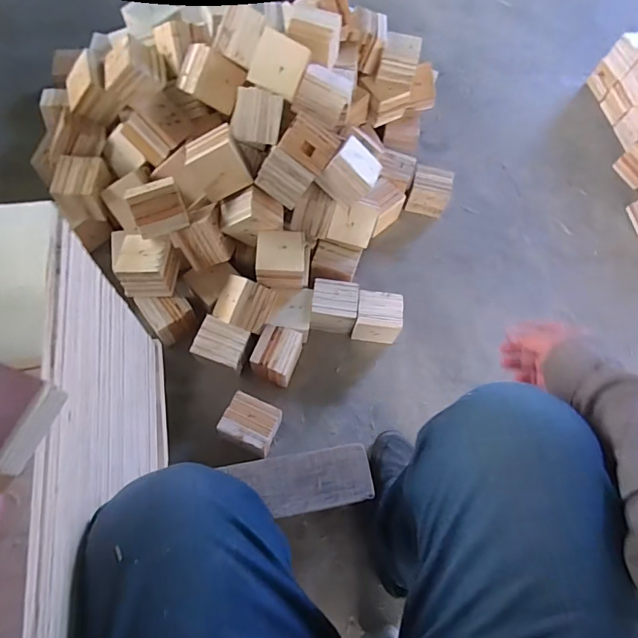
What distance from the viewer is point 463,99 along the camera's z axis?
1328 millimetres

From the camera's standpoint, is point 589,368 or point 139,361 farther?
point 139,361

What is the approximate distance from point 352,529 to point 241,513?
0.470 metres

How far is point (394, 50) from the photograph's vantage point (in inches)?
41.46

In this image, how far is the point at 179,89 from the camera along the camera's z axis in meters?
0.937

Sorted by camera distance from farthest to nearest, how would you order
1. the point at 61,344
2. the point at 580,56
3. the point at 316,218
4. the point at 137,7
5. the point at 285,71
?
1. the point at 580,56
2. the point at 137,7
3. the point at 316,218
4. the point at 285,71
5. the point at 61,344

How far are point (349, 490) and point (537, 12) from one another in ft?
5.659

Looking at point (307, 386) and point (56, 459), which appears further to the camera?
point (307, 386)

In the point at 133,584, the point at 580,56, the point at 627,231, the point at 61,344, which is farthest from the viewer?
the point at 580,56

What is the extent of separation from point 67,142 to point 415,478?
0.957m

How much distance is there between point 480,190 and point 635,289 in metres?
0.462

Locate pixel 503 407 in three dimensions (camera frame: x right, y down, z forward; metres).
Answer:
(0.175, 0.084, 0.417)

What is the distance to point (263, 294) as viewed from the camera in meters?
0.872

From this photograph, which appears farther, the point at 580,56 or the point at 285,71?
the point at 580,56

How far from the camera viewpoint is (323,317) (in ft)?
3.051

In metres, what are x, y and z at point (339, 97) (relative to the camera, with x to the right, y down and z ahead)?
(0.041, -0.444, 0.878)

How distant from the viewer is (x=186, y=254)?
2.932 ft

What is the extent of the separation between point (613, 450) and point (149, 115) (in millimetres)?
937

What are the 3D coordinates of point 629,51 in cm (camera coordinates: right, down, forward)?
(89.0, -76.8, 125.6)

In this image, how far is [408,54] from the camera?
1052 mm

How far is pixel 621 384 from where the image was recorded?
426mm

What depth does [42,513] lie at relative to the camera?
0.350 metres

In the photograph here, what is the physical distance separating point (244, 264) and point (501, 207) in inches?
27.73
